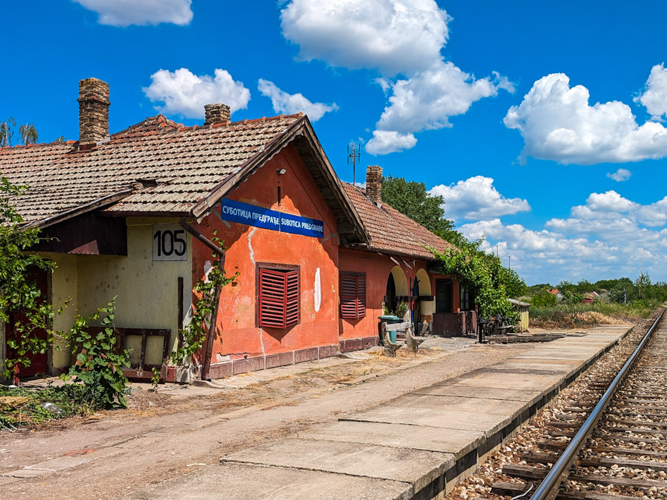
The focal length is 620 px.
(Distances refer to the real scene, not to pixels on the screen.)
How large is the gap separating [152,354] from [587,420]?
298 inches

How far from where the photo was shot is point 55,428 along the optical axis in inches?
314

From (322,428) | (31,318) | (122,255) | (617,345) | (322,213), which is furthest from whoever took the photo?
(617,345)

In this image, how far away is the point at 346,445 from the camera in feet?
20.3

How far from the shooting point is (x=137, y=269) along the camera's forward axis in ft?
38.3

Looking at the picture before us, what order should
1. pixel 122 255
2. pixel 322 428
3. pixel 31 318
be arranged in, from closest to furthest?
pixel 322 428 → pixel 31 318 → pixel 122 255

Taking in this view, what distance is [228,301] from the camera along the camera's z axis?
11.9 meters

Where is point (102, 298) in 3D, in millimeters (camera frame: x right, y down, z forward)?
(-4309, 917, 11957)

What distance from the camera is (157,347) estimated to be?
11414mm

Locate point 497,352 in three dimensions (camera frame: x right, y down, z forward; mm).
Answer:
(4706, 2952, 17314)

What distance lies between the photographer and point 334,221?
15677 mm

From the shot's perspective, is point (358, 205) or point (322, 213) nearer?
point (322, 213)

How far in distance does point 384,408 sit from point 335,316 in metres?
7.44

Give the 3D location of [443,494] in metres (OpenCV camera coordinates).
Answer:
(0.98, 2.17, 5.36)

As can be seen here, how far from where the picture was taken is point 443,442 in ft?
19.8

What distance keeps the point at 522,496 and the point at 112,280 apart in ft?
29.3

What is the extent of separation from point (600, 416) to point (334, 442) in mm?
4271

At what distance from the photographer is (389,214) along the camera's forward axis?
25.1 meters

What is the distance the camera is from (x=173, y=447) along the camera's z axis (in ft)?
22.2

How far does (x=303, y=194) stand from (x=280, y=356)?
3790 mm

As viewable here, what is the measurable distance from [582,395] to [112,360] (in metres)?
7.70

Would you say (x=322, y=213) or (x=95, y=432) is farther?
(x=322, y=213)

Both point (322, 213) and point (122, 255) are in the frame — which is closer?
point (122, 255)
